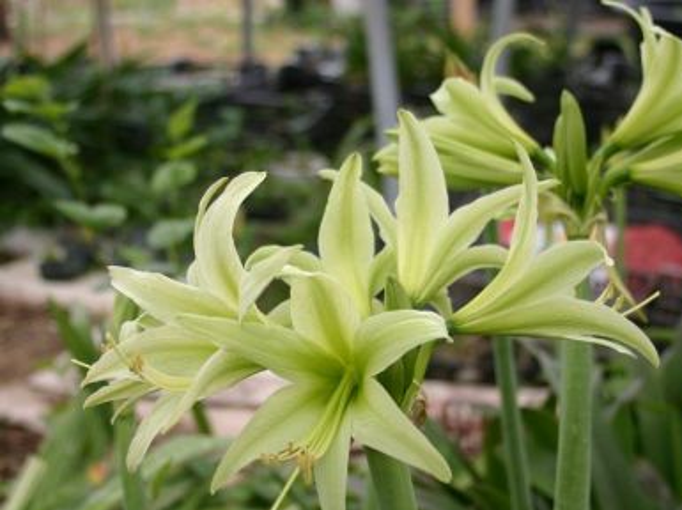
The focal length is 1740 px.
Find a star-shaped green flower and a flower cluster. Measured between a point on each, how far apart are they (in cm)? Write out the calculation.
Star-shaped green flower: pixel (325, 388), depth ~ 67.4 cm
Flower cluster: pixel (346, 314), depth ~ 65.5 cm
Difference in the image plane ~ 3.0 cm
Depth difference = 67.4 - 65.5 = 1.9 cm
Total distance = sqrt(difference in the image plane**2 + depth difference**2) = sqrt(3.0**2 + 1.9**2) = 3.6 cm
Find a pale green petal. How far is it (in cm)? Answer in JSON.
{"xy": [562, 323], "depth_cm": 67.4}
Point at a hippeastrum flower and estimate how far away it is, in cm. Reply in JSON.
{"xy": [165, 339], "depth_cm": 68.8}
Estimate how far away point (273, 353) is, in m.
0.655
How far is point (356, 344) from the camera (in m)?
0.657
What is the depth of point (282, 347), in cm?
65.6
